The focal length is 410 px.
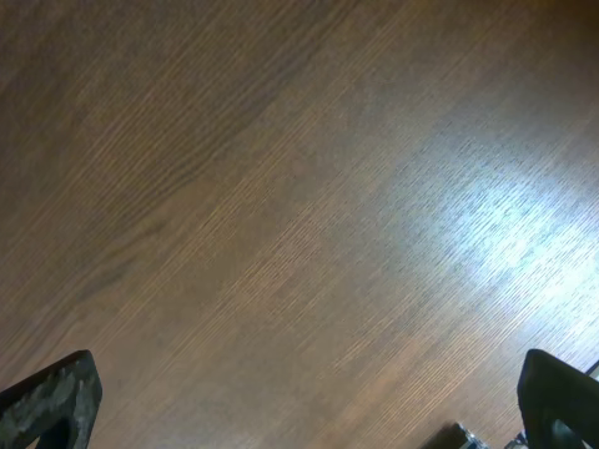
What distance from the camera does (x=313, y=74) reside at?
28.5cm

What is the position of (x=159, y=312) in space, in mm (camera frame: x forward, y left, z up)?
(319, 109, -69)

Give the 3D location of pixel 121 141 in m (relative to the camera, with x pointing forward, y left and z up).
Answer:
(0.285, 0.124, 0.058)

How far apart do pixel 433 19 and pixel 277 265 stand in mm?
213

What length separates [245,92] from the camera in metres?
0.284

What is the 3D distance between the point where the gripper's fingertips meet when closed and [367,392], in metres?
0.290

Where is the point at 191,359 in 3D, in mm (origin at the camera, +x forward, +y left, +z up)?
(332, 87, -110)

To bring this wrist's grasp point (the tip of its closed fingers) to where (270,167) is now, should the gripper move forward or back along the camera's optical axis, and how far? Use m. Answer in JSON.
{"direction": "forward", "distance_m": 0.204}

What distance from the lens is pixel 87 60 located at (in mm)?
271

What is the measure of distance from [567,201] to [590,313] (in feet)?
0.370

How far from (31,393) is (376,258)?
0.897 feet

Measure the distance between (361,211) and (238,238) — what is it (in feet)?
0.315

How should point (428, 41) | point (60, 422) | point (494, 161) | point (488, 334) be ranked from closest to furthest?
point (60, 422) → point (428, 41) → point (494, 161) → point (488, 334)

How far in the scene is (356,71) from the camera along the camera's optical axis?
28.7cm

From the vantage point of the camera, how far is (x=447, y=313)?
0.342 meters

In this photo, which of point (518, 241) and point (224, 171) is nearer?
point (224, 171)

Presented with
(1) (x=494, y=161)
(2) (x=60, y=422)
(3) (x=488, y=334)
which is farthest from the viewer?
(3) (x=488, y=334)

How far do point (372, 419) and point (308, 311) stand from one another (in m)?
0.126

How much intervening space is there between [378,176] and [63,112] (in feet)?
0.742

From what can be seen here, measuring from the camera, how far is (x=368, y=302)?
333 millimetres

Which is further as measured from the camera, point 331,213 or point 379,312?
point 379,312

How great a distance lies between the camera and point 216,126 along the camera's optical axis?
288 mm

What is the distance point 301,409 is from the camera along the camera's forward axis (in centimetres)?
35.4

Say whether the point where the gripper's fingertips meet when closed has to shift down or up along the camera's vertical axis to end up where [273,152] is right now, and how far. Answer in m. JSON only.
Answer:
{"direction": "up", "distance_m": 0.087}

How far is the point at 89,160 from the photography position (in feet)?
0.940

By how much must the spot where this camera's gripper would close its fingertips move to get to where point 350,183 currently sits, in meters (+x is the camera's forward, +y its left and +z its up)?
(0.212, -0.036, 0.065)

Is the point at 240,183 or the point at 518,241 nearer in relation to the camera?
the point at 240,183
